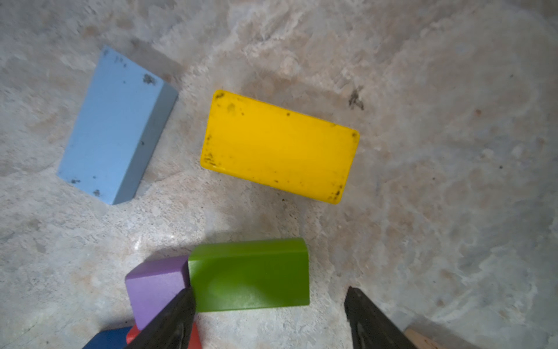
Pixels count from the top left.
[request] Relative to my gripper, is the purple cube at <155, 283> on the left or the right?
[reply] To reach the purple cube at <155, 283>, the hand has to go left.
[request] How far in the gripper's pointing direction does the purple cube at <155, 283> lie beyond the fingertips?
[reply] The axial distance from the jaws to the purple cube at <155, 283> is 7mm.
